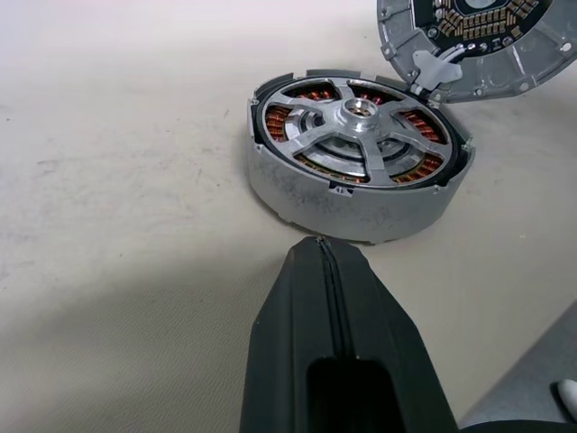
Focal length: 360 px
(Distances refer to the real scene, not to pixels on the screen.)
From the spot at pixel [435, 287] to the spot at pixel [452, 321] it is 1.3 cm.
The spot at pixel [435, 287] sits 12.5 cm from the camera.
Between the spot at pixel [165, 413] and the spot at pixel [114, 170], the object deeper in the scene is the spot at pixel [114, 170].
The distance of the spot at pixel [59, 284] from the spot at pixel [114, 170] is about 5.8 cm.
Going straight from the spot at pixel [54, 358] to the spot at pixel [310, 172] covers 9.6 cm.
The z-distance from the camera to the spot at pixel [452, 321] is 11.6 cm.
The spot at pixel [59, 284] sits 11.7 cm from the camera.
The distance between the lens and the spot at pixel [54, 358] is 10.0 cm.
